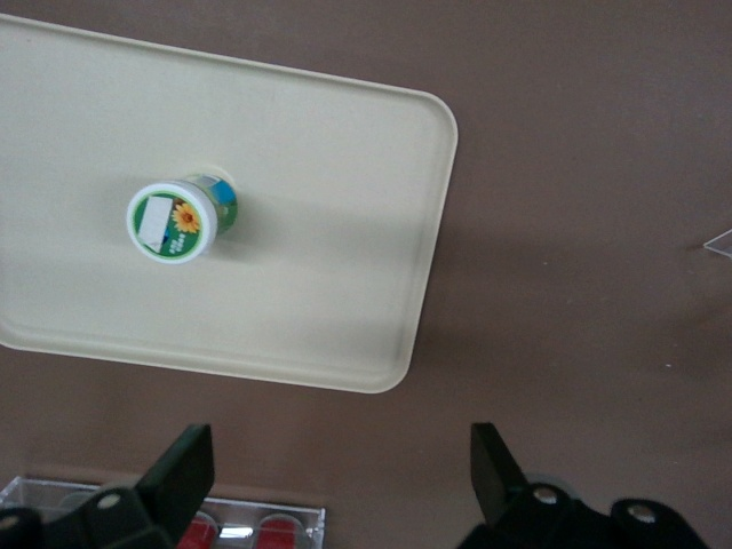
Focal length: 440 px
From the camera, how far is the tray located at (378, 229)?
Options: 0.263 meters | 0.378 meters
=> 0.378 meters
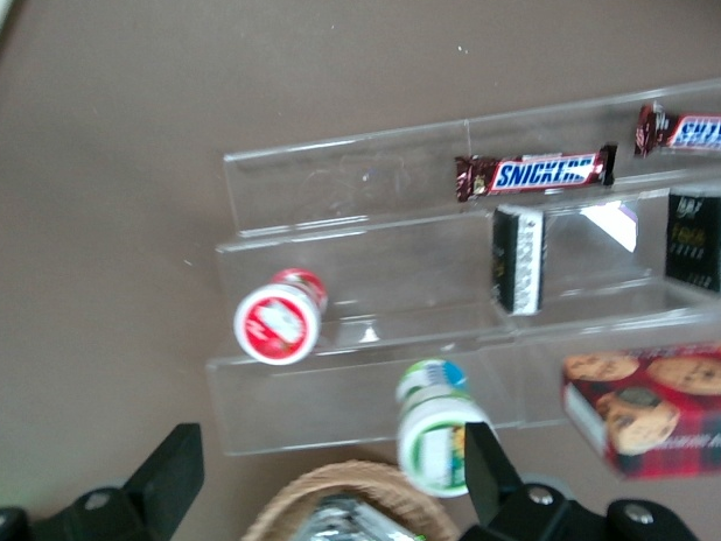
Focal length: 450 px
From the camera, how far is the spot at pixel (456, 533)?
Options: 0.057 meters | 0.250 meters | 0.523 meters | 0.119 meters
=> 0.523 meters
